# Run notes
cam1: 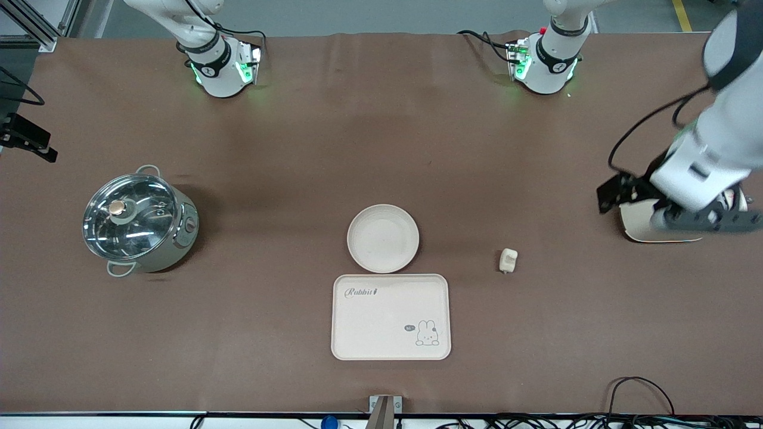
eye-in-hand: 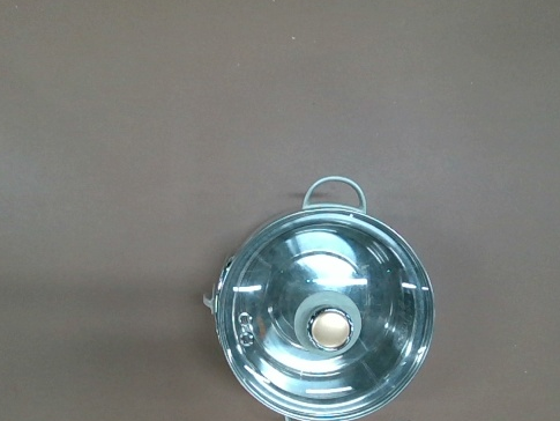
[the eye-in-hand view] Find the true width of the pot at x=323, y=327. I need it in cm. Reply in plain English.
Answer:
That'd be about 23.9 cm.
